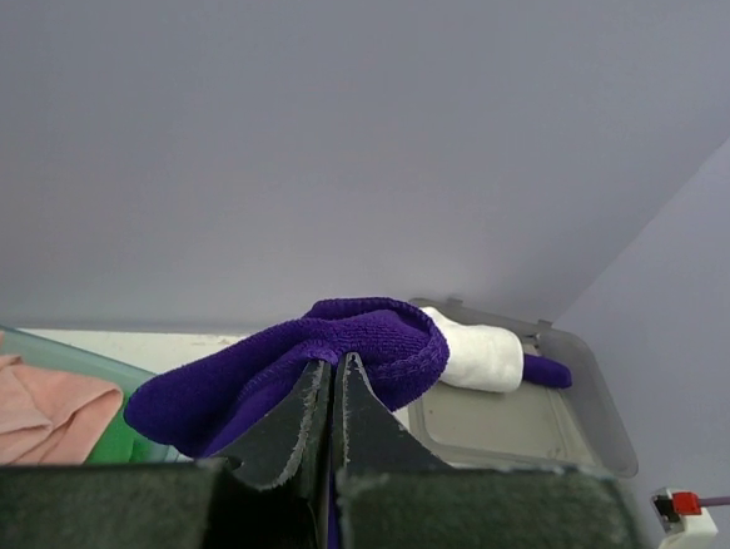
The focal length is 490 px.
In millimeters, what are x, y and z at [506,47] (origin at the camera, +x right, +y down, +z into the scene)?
(171, -275, 586)

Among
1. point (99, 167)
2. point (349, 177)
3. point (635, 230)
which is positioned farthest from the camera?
point (635, 230)

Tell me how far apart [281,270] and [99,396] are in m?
0.309

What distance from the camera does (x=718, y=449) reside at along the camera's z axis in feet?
2.568

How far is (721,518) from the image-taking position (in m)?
0.771

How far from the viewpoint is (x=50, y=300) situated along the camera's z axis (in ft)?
2.331

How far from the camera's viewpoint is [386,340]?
150mm

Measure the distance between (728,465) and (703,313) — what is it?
0.799ft

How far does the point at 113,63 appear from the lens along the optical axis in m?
0.499

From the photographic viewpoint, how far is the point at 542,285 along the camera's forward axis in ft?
3.247

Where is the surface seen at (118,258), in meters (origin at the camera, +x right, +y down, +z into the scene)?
(-0.348, -0.022, 0.685)

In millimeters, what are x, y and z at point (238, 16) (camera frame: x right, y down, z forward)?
(-129, -263, 495)

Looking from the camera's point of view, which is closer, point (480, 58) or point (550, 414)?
point (480, 58)

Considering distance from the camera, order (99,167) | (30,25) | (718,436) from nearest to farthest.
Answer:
(30,25)
(99,167)
(718,436)

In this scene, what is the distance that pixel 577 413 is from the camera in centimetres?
97.7

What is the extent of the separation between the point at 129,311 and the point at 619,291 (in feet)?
2.961

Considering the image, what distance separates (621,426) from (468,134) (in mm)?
615

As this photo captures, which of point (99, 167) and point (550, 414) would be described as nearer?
point (99, 167)

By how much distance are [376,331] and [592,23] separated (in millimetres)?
609

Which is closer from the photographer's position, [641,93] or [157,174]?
[157,174]

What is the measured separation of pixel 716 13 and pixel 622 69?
0.124 meters

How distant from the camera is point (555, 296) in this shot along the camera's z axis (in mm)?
1030

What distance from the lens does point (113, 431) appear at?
1.914ft
